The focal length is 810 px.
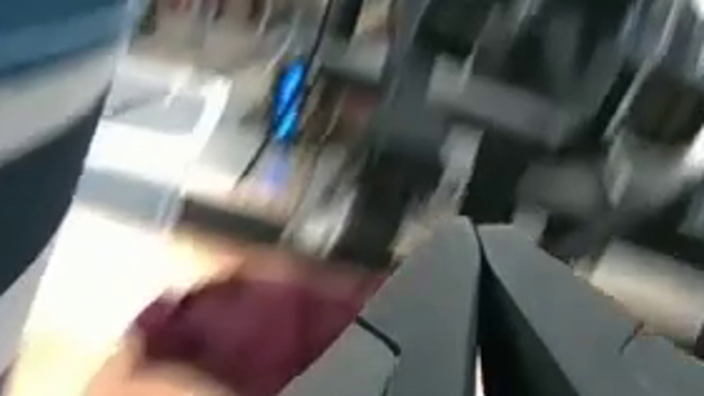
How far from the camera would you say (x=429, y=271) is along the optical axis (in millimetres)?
90

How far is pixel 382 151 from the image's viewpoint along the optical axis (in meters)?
0.797

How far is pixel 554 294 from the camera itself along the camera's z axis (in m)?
0.083

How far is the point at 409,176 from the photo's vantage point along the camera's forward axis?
2.652 ft

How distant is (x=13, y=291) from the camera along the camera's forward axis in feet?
1.011

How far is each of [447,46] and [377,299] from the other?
73.0cm

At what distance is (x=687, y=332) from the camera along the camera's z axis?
1.040 meters

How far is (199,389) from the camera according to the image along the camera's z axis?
1.865 feet

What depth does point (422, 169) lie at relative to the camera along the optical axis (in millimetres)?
804

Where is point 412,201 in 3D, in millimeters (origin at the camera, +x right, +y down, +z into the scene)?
(62, 3, 821)

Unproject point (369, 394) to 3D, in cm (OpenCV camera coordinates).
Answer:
(0.1, 1.5, 6.4)

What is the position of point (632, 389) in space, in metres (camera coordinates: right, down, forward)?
(0.022, 0.015, 0.064)

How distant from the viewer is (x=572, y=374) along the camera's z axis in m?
0.068
